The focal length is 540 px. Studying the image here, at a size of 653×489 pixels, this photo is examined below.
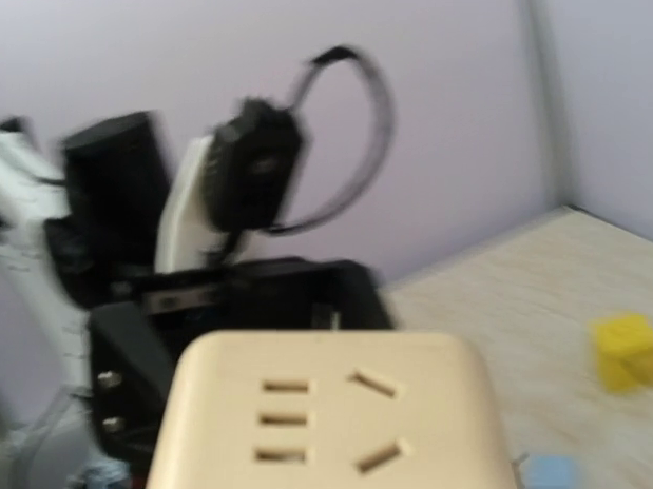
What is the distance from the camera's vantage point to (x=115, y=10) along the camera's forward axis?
650mm

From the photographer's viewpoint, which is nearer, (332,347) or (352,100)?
(332,347)

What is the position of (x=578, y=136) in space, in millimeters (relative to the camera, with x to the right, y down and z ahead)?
(434, -186, 868)

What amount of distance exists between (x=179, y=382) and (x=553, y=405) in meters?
0.544

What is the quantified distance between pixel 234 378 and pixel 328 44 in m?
0.739

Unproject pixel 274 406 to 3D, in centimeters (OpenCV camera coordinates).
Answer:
(-0.8, 2.4, 7.6)

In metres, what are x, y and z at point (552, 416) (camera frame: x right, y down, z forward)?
(0.234, 0.179, 0.520)

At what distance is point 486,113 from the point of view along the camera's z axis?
2.853 feet

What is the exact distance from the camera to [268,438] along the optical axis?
0.071 metres

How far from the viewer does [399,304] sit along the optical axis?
0.809m

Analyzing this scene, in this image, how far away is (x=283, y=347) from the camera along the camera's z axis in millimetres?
88

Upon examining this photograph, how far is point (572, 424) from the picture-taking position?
1.651 ft

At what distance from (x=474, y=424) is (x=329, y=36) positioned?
2.461 feet

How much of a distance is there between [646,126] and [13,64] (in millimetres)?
887

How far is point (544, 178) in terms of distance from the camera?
3.119ft

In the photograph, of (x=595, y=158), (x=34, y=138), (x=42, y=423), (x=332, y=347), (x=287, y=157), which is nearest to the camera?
(x=332, y=347)

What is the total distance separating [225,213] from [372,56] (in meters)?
0.618

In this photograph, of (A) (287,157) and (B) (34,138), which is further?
(B) (34,138)

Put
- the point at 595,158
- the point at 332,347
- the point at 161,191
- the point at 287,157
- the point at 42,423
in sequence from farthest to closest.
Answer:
the point at 595,158 → the point at 42,423 → the point at 161,191 → the point at 287,157 → the point at 332,347

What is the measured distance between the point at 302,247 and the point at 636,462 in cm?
55.7

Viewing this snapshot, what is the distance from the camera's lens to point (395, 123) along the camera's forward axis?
0.824 metres

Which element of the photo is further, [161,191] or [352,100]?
[352,100]

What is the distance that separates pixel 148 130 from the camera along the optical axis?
0.275 meters
